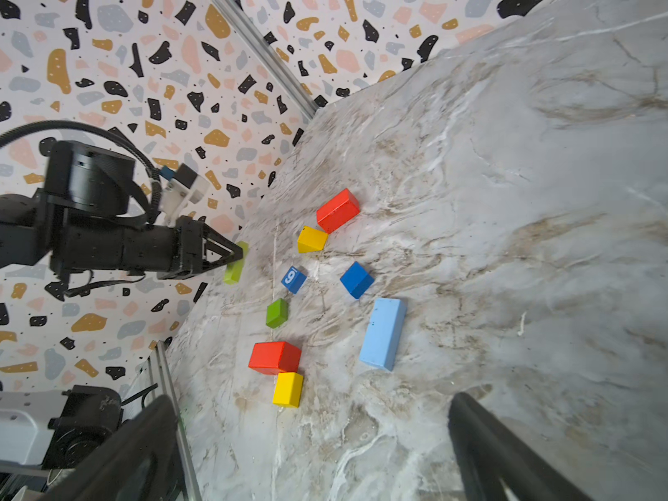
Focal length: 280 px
How far must the arm move sideways so the gripper is aligned with the light blue block seen at column 378, row 352 in cm? Reply in plain English. Taken left-right from the claw, the light blue block seen at column 378, row 352 is located 6.2 cm right.
What distance along the pointing axis separates the jaws from the lime green brick seen at column 278, row 308 in cm? Reply in plain English. Along the gripper's pointing direction, the lime green brick seen at column 278, row 308 lies ahead of the fingertips by 25.9 cm.
How much farther forward along the approach axis is the small yellow cube seen at column 289, row 380 than the fingertips in cm? Reply in plain English. The fingertips would come level with the small yellow cube seen at column 289, row 380 after a forward move of 15.6 cm.
Quick one: fingertip distance to the red block seen at column 342, row 207 in cm? Reply in plain English. Measured from the fingertips, the red block seen at column 342, row 207 is 32.7 cm away.
